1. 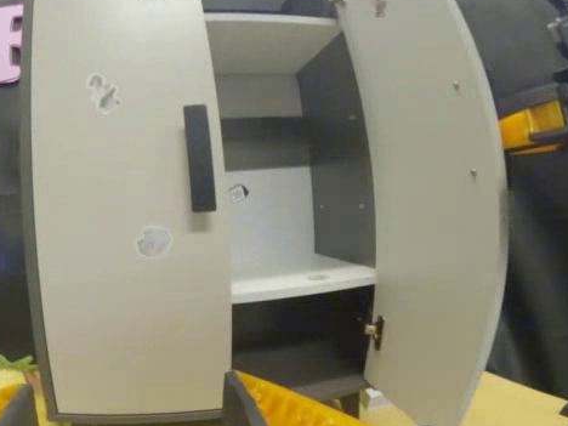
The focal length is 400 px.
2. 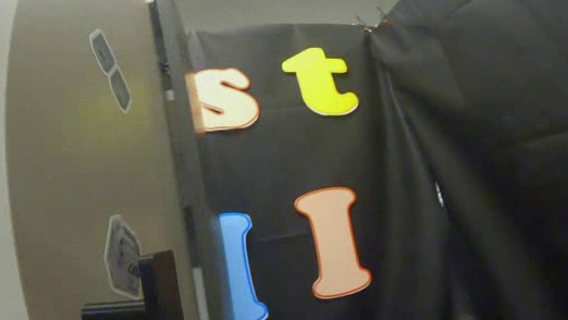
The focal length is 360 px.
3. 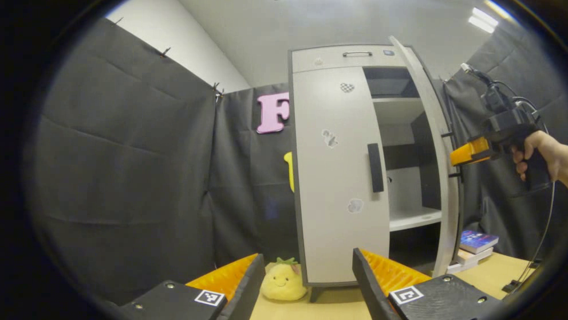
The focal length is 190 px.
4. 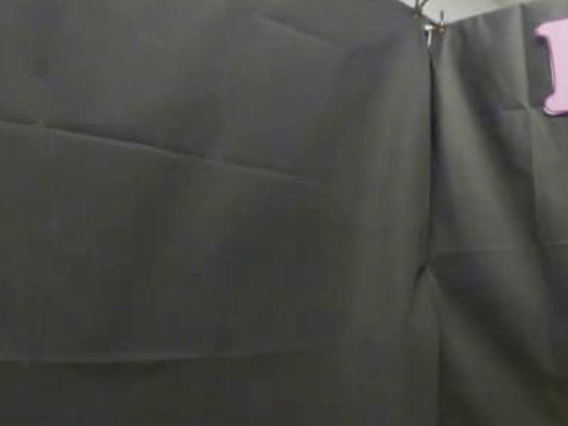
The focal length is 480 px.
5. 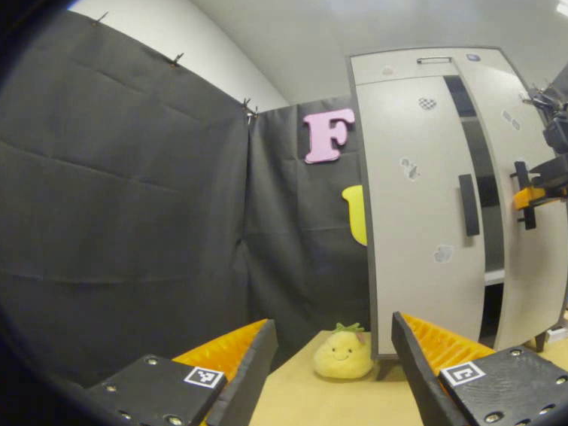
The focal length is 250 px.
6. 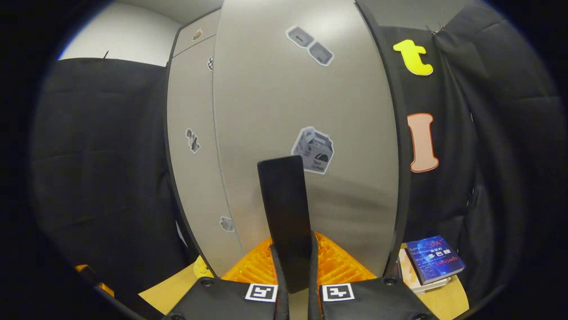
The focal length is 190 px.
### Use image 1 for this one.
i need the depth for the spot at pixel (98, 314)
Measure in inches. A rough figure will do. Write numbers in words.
eighteen inches

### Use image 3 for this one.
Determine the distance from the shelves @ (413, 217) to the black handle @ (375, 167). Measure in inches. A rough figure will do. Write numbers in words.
thirteen inches

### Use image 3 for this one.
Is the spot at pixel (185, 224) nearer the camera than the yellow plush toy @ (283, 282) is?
no

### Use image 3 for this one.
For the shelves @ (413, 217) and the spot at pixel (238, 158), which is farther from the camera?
the spot at pixel (238, 158)

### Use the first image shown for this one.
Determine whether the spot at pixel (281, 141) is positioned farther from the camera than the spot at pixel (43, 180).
yes

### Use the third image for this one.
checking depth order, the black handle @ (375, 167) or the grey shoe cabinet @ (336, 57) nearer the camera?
the black handle

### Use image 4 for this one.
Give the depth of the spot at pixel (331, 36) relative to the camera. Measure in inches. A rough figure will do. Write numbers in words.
forty-four inches

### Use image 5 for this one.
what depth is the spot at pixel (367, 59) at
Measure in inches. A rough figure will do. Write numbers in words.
twenty-three inches

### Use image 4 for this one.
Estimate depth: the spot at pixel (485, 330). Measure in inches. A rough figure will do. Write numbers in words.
forty-three inches

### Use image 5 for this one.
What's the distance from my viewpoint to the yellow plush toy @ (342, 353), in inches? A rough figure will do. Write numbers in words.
twenty-two inches

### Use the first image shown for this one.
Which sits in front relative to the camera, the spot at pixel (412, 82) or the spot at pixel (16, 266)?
the spot at pixel (412, 82)

